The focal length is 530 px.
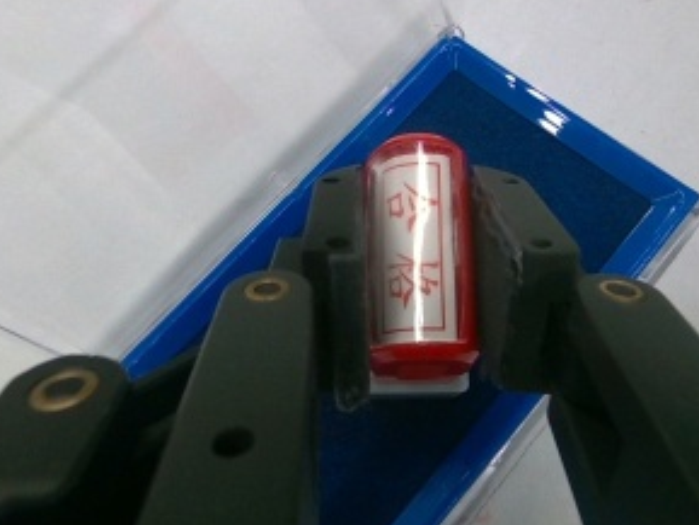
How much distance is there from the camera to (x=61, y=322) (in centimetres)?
16.0

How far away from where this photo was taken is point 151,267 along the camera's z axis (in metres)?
0.162

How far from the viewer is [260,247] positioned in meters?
0.141

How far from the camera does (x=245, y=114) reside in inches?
6.86

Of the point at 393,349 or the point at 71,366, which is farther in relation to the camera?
the point at 393,349

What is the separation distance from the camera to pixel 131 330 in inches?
6.15

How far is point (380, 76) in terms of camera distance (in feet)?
0.564

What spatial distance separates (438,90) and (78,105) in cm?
12.3

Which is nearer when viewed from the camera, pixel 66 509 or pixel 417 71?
pixel 66 509

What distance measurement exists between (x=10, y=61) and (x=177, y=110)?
0.229 ft

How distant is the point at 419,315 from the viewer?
0.096 m

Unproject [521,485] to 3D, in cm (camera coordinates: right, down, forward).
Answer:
(4.3, 5.5, 12.8)

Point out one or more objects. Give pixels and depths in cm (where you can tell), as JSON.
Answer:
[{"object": "blue-rimmed clear case", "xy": [644, 192]}, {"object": "red cylindrical stamp", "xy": [419, 257], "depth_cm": 9.9}]

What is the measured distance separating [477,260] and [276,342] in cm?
4.8

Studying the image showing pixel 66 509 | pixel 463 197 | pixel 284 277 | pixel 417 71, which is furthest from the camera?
pixel 417 71

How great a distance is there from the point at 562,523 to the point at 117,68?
0.197 meters

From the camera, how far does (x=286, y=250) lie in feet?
0.321

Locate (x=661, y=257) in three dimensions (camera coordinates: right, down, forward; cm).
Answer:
(8.0, -0.1, 12.9)
